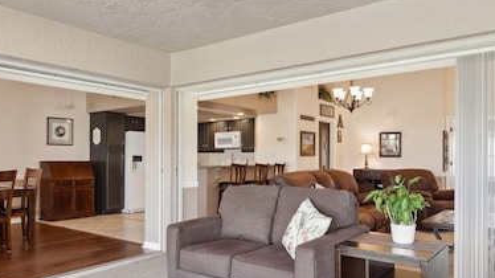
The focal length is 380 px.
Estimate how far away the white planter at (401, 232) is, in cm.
258.4
